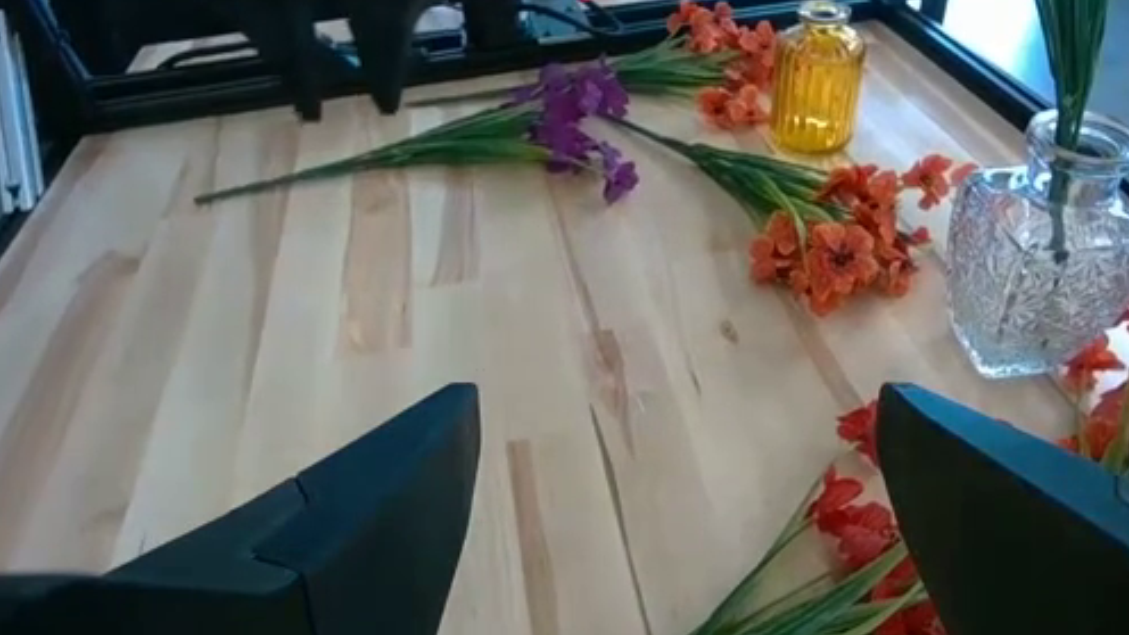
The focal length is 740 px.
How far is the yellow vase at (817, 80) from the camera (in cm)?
49.8
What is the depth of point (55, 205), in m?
0.541
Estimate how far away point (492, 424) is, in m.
0.371
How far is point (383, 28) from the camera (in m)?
0.415
